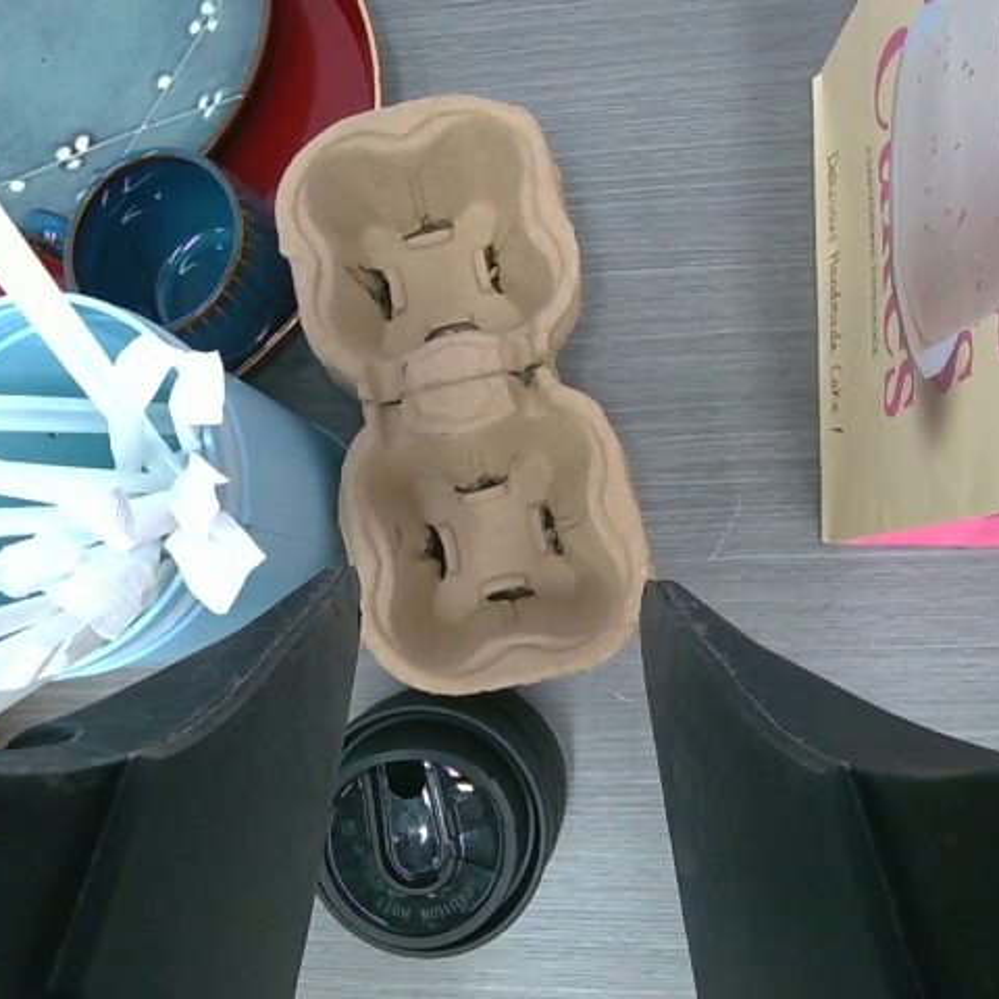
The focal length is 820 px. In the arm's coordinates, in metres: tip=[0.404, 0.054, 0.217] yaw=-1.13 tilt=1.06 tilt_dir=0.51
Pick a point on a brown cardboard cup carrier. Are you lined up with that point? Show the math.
Brown cardboard cup carrier: at (492, 521)
Spot straight below the gripper: (553, 620)
Gap right in the image ≈ -0.026 m
Gap up in the image ≈ 0.039 m
Image right, in the arm's axes = (cos(yaw), sin(yaw)) = (cos(-1.13), sin(-1.13)) = (0.427, -0.904)
Image up, in the arm's axes = (-sin(yaw), cos(yaw)) = (0.904, 0.427)
Move = gap right × image right + gap up × image up = -0.026 × (0.427, -0.904) + 0.039 × (0.904, 0.427) = (0.024, 0.040) m
New position = tip + move = (0.404, 0.054) + (0.024, 0.040) = (0.428, 0.094) m
Distance to move = √(0.024² + 0.040²) = 0.047 m
Lined up (within 0.02 m)? 0.047 ≥ 0.02, so no
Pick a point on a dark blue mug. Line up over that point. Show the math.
Dark blue mug: at (167, 240)
Spot straight below the gripper: (553, 620)
Gap right in the image ≈ -0.172 m
Gap up in the image ≈ 0.166 m
Image right, in the arm's axes = (cos(yaw), sin(yaw)) = (cos(-1.13), sin(-1.13)) = (0.427, -0.904)
Image up, in the arm's axes = (-sin(yaw), cos(yaw)) = (0.904, 0.427)
Move = gap right × image right + gap up × image up = -0.172 × (0.427, -0.904) + 0.166 × (0.904, 0.427) = (0.077, 0.226) m
New position = tip + move = (0.404, 0.054) + (0.077, 0.226) = (0.481, 0.280) m
Distance to move = √(0.077² + 0.226²) = 0.239 m
Lined up before moving (within 0.02 m)? 0.239 ≥ 0.02, so no
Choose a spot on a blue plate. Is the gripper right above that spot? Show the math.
Blue plate: at (46, 88)
Spot straight below the gripper: (553, 620)
Gap right in the image ≈ -0.247 m
Gap up in the image ≈ 0.255 m
Image right, in the arm's axes = (cos(yaw), sin(yaw)) = (cos(-1.13), sin(-1.13)) = (0.427, -0.904)
Image up, in the arm's axes = (-sin(yaw), cos(yaw)) = (0.904, 0.427)
Move = gap right × image right + gap up × image up = -0.247 × (0.427, -0.904) + 0.255 × (0.904, 0.427) = (0.125, 0.332) m
New position = tip + move = (0.404, 0.054) + (0.125, 0.332) = (0.529, 0.386) m
Distance to move = √(0.125² + 0.332²) = 0.355 m
Lined up (within 0.02 m)? 0.355 ≥ 0.02, so no
